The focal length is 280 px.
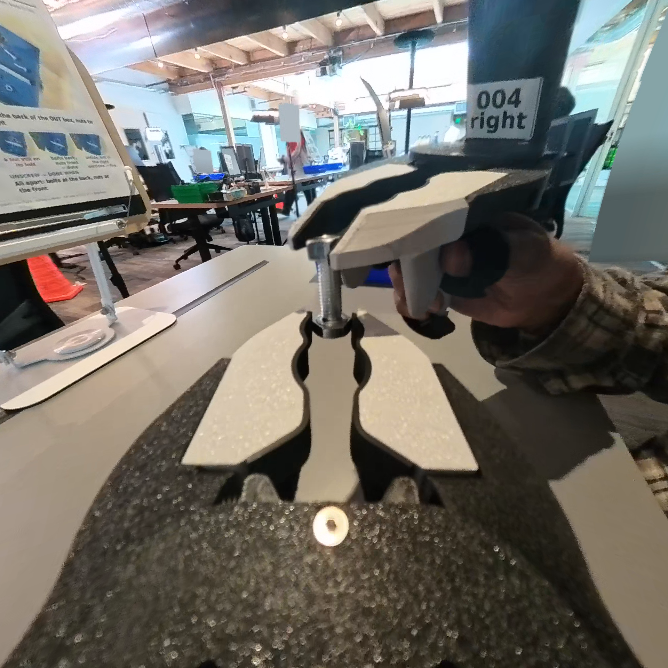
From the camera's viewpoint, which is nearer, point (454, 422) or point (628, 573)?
point (454, 422)

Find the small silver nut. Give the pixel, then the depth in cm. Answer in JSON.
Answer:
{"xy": [331, 321], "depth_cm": 12.6}

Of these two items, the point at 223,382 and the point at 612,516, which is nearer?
the point at 223,382

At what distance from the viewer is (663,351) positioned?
191 millimetres

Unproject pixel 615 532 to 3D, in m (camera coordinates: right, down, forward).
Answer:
(0.182, 0.129, 0.182)

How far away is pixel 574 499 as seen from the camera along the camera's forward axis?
200mm

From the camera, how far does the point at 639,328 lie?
185 mm

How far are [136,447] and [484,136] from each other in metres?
0.23

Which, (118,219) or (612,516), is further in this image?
(118,219)

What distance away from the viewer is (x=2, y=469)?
0.25 meters

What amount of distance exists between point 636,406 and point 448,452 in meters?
1.62

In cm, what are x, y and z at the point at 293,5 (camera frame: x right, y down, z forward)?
(-47.9, -387.8, 331.1)

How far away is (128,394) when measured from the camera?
0.33m

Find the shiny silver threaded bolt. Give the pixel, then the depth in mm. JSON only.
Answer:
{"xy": [328, 285], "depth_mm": 117}

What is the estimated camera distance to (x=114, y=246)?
13.490 feet

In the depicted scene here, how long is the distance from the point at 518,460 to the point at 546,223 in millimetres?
2029

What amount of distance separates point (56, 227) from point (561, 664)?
0.51 meters

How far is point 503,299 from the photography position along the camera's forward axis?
182mm

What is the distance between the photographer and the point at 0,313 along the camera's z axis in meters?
0.90
